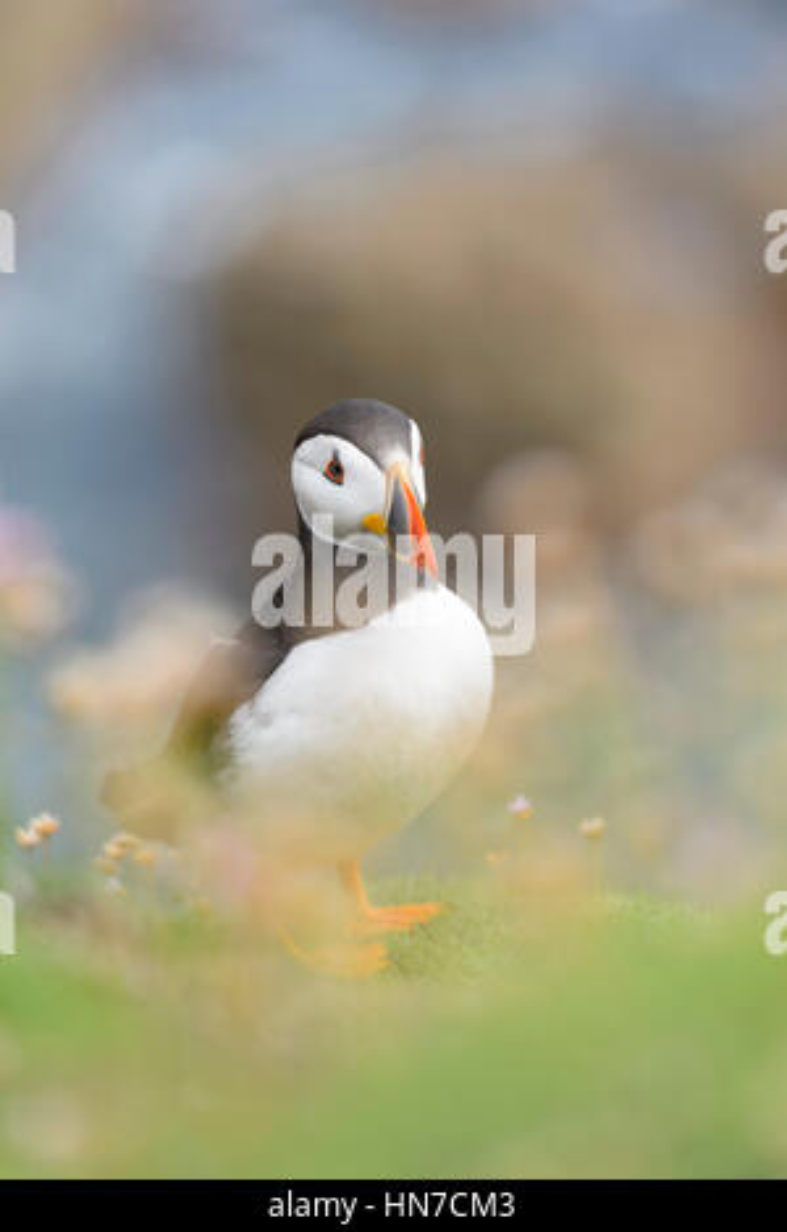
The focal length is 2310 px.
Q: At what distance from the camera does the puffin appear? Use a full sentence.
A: The puffin lies at roughly 33.7 inches from the camera.
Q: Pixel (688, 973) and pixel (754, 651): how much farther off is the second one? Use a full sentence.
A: Along the optical axis, pixel (754, 651) is offset behind pixel (688, 973) by 8.7 inches.
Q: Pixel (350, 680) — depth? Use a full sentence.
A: The z-distance from the camera to pixel (350, 680) is 33.7 inches.
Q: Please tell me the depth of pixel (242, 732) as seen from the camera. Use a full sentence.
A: In camera coordinates, pixel (242, 732) has a depth of 34.7 inches.
